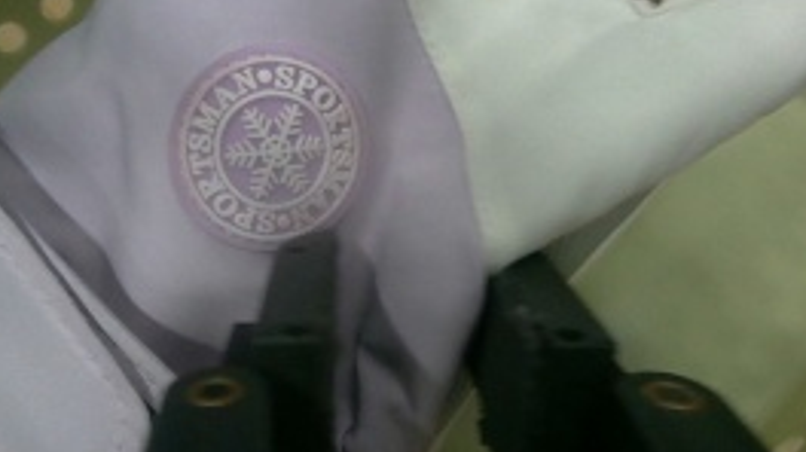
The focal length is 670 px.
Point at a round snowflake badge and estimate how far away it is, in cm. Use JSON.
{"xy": [273, 151], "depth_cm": 9.1}
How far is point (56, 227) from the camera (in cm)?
9.1
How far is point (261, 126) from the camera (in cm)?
9.0
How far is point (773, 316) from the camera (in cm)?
16.5
